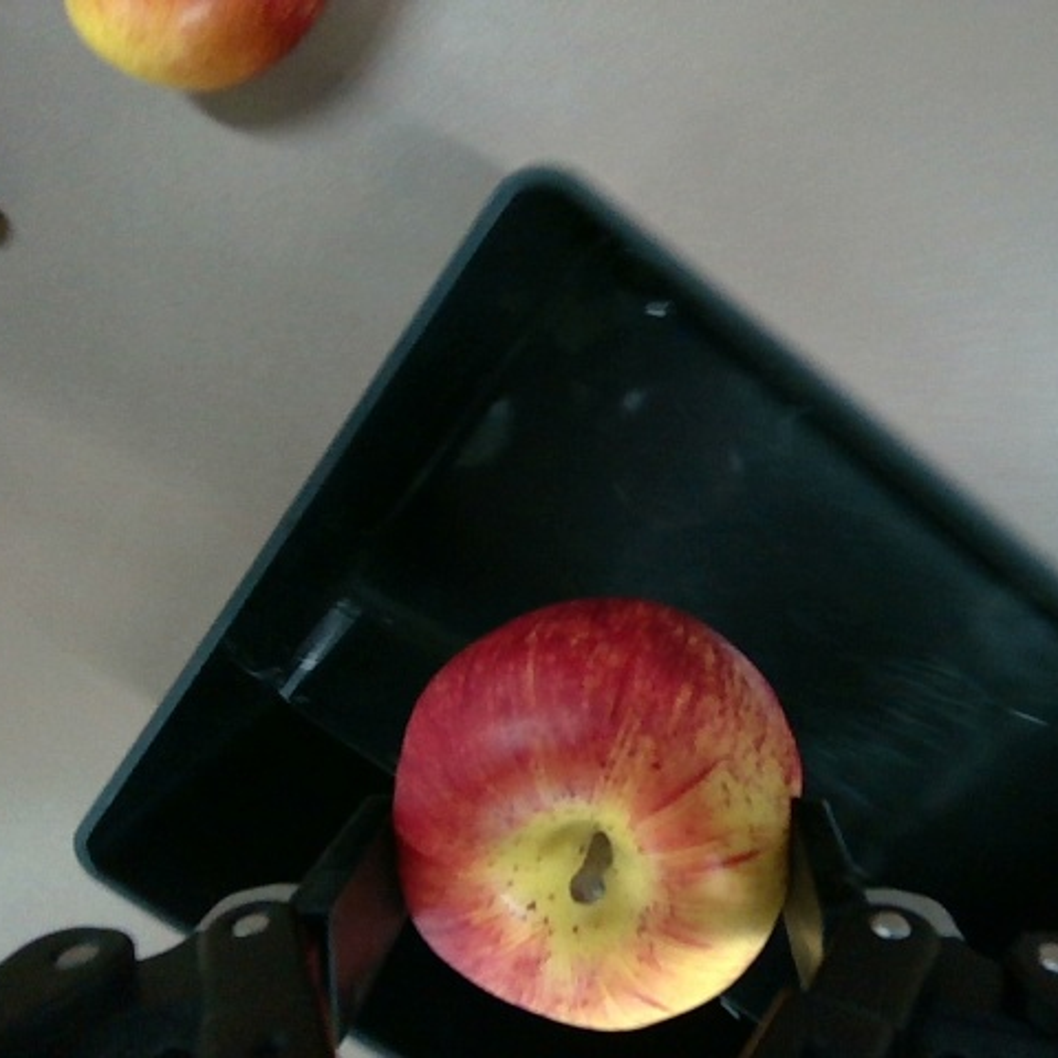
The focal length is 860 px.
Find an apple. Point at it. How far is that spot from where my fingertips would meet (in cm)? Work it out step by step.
Where the fingertips would meet: pixel (594, 861), depth: about 16.4 cm
Apple: pixel (600, 781), depth: about 13.0 cm
Ahead = object depth - fingertip depth = 13.0 - 16.4 = -3.4 cm
Right of the fingertips: about 0.3 cm
Down from the fingertips: about -2.5 cm
Total distance = sqrt(ahead^2 + right^2 + down^2) = sqrt((-3.4)^2 + 0.3^2 + (-2.5)^2) = 4.2 cm
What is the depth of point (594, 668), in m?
0.137
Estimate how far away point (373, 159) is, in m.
0.275
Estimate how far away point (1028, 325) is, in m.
0.274
